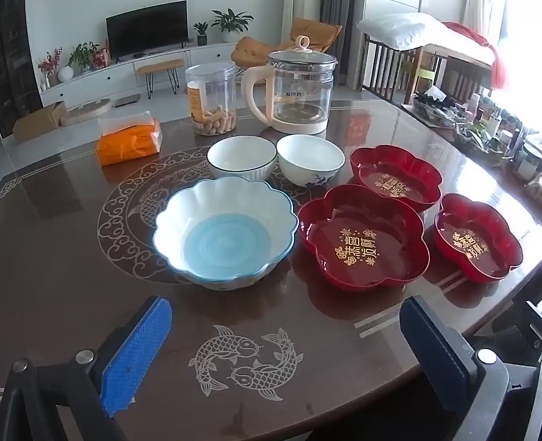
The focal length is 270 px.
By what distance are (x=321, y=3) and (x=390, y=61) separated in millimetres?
1023

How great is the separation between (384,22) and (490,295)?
203.4 cm

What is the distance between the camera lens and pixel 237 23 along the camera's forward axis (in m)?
2.279

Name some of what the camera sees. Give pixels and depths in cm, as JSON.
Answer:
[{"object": "blue floor", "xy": [226, 232], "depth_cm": 36.8}, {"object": "smaller red plate", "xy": [477, 237], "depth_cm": 36.4}, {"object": "pale fish inlay", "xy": [262, 379], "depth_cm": 24.0}, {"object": "orange tissue pack", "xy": [129, 140], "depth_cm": 50.5}, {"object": "table", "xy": [60, 269], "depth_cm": 32.1}, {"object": "television", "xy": [147, 28], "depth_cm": 205.1}]

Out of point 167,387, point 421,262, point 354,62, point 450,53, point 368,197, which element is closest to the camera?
point 167,387

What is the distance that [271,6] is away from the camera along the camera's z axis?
2.277m

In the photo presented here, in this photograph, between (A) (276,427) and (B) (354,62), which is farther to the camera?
(B) (354,62)

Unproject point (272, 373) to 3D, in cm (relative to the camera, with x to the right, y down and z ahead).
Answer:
(0.0, 15.4, 24.4)

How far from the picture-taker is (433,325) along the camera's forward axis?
0.255 ft

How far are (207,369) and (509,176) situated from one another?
3.230 feet

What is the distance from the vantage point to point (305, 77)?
0.512 meters

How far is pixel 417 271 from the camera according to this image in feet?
0.993

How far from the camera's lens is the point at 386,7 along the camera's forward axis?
1824 mm

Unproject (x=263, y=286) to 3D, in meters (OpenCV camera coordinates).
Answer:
(-0.009, 0.079, 0.320)

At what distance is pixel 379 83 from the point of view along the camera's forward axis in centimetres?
214.7

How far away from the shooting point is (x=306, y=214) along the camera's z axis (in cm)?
36.3

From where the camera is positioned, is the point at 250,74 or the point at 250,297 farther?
the point at 250,74

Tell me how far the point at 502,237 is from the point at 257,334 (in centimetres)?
42.7
